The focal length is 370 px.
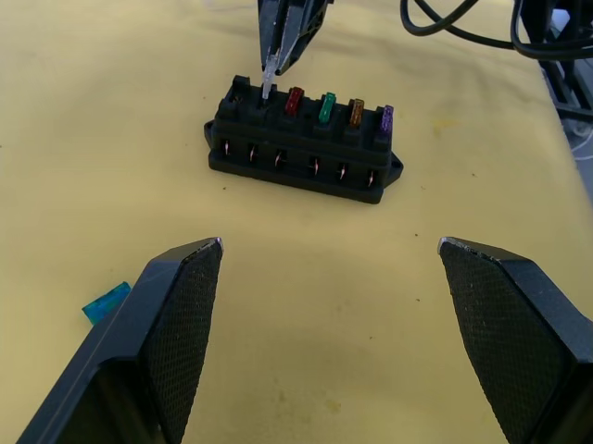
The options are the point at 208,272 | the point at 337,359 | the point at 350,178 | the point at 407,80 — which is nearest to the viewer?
the point at 208,272

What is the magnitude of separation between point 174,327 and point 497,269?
65 mm

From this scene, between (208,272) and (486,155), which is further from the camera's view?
(486,155)

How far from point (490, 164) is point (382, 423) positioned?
17.6cm

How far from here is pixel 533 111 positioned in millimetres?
277

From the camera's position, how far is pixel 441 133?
0.799ft

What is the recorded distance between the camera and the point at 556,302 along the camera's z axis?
2.58 inches

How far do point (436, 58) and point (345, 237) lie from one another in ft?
0.67

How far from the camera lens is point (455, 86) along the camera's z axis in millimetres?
282

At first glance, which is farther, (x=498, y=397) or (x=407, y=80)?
(x=407, y=80)

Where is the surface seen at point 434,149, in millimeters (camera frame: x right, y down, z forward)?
(86, -45, 232)

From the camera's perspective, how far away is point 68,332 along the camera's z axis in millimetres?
139

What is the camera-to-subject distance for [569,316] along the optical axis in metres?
0.06

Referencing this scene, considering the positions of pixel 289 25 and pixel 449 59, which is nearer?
pixel 289 25

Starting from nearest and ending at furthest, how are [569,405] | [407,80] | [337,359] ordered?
[569,405] → [337,359] → [407,80]

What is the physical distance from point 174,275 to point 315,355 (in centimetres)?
8.6

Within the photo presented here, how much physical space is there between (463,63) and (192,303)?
0.31 metres

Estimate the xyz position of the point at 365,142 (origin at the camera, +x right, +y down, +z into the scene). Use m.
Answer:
(0.034, -0.040, 0.188)

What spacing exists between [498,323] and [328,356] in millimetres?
79

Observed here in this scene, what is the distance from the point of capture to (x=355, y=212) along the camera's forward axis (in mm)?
194

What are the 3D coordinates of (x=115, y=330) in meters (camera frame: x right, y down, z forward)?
(-0.031, 0.018, 0.061)

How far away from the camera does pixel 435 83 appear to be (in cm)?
27.9

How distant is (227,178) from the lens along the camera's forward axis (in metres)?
0.20
